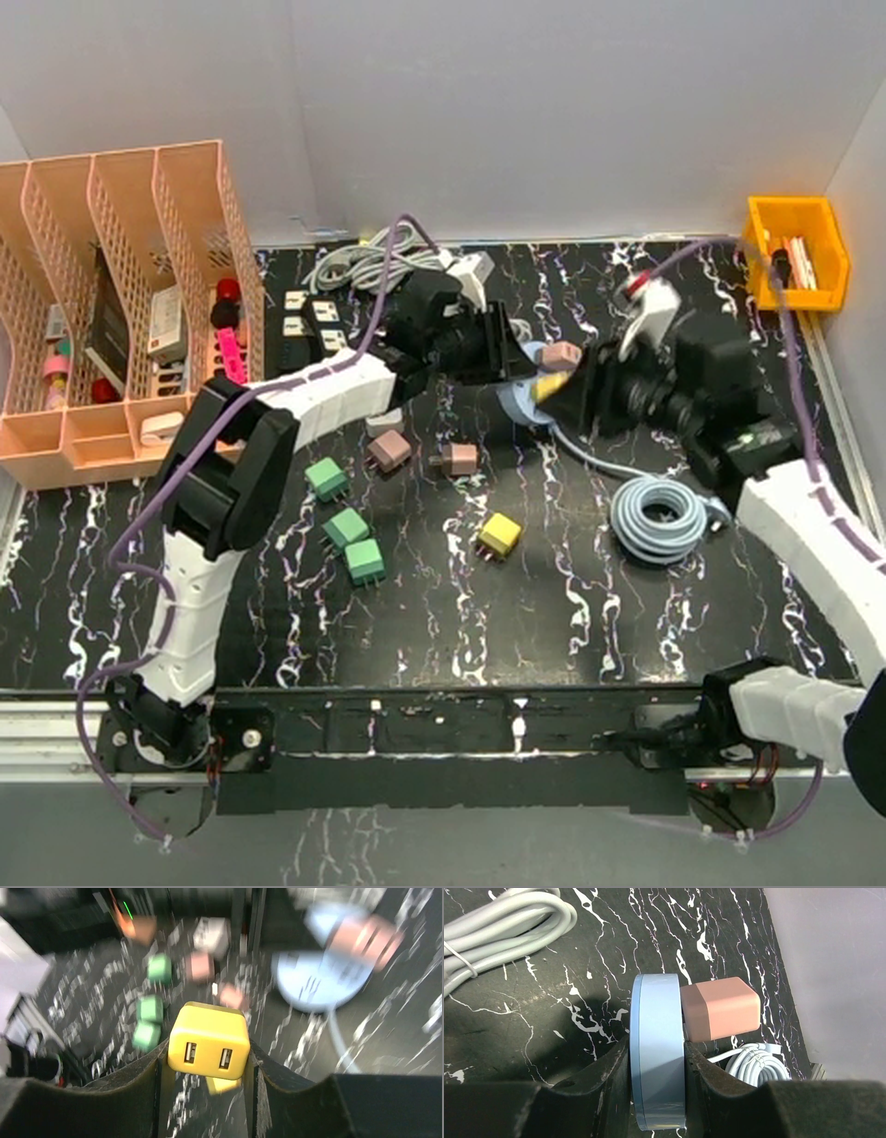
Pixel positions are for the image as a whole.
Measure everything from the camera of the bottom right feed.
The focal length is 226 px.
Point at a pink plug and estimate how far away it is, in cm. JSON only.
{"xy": [720, 1008], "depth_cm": 13.0}
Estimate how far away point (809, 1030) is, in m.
0.56
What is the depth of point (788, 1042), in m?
0.48
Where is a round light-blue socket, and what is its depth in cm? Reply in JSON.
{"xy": [657, 1049], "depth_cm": 11.3}
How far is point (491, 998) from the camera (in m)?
0.16
